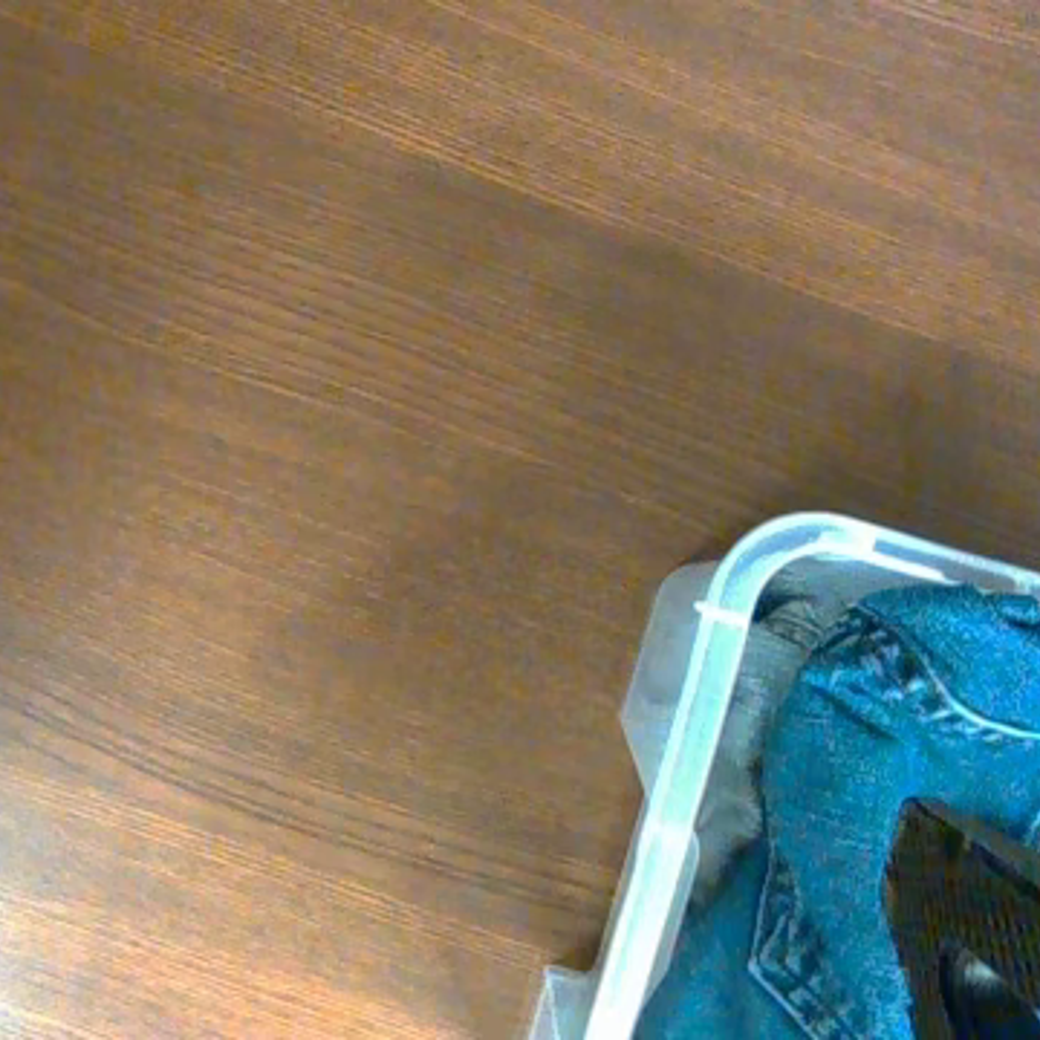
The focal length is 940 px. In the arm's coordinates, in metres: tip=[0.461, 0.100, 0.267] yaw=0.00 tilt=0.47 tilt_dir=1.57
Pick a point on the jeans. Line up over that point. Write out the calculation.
Jeans: at (966, 703)
Where the gripper would land: (432, 613)
Offset right in the image ≈ 0.137 m
Offset up in the image ≈ -0.010 m
Image right, in the arm's axes = (cos(yaw), sin(yaw)) = (cos(0.00), sin(0.00)) = (1.000, 0.000)
Image up, in the arm's axes = (-sin(yaw), cos(yaw)) = (0.000, 1.000)
Move = offset right * image right + offset up * image up = 0.137 * (1.000, 0.000) + (-0.010) * (0.000, 1.000) = (0.137, -0.010) m
New position = tip + move = (0.461, 0.100) + (0.137, -0.010) = (0.598, 0.090) m
Length of the move = sqrt(0.137^2 + (-0.010)^2) = 0.137 m
Lined up to begin with (within 0.02 m)? 0.137 >= 0.02, so no
